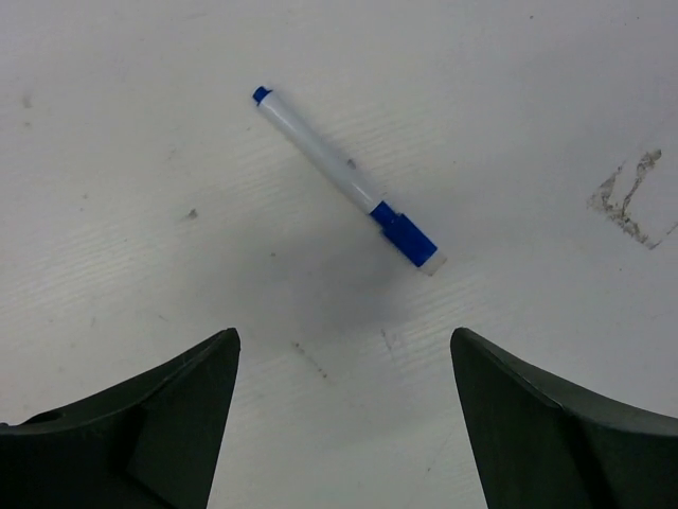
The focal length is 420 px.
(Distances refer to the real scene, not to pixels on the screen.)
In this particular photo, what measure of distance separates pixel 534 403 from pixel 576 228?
0.472ft

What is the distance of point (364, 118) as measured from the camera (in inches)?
7.23

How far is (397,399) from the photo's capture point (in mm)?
208

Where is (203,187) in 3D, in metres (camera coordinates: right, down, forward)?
(-0.064, -0.033, 0.185)

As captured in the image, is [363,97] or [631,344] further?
[631,344]

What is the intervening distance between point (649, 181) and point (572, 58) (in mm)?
69

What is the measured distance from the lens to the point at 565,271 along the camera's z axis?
0.662ft

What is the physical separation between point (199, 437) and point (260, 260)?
3.76 inches

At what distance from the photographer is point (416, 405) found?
20.9 centimetres

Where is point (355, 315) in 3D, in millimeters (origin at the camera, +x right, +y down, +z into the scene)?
(4, 26, 199)

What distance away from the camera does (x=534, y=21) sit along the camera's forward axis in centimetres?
18.1

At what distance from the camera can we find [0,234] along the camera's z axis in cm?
18.3

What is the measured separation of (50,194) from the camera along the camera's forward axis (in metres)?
0.181

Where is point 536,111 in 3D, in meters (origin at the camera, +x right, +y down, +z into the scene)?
(0.086, -0.068, 0.188)

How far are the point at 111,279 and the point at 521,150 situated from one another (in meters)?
0.197

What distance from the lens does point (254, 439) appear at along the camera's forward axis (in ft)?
0.680

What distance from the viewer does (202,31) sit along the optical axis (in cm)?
17.4

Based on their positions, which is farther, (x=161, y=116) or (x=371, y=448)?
(x=371, y=448)

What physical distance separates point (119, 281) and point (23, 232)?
4.6 cm

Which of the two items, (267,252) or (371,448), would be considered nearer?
(267,252)

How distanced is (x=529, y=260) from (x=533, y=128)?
0.200ft
